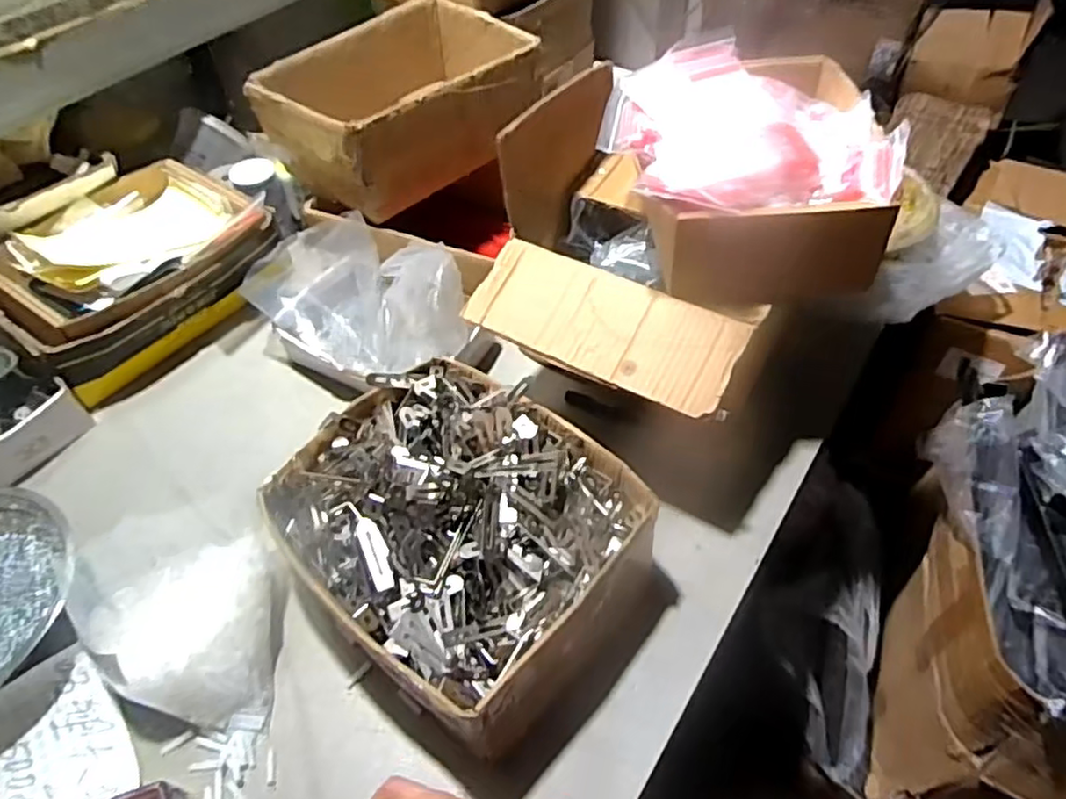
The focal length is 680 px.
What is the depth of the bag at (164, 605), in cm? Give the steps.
Endpoints: (65, 609), (285, 609)
True size: about 21.2 cm
Apparent size = 285 - 65 = 220 px
Depth = focal length * true size / apparent size = 680 * 21.2 / 220 = 65.5 cm
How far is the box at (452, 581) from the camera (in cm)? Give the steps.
Endpoints: (329, 416), (587, 664)
True size: about 35.6 cm
Apparent size = sqrt((587 - 329)^2 + (664 - 416)^2) = 358 px
Depth = focal length * true size / apparent size = 680 * 35.6 / 358 = 67.6 cm
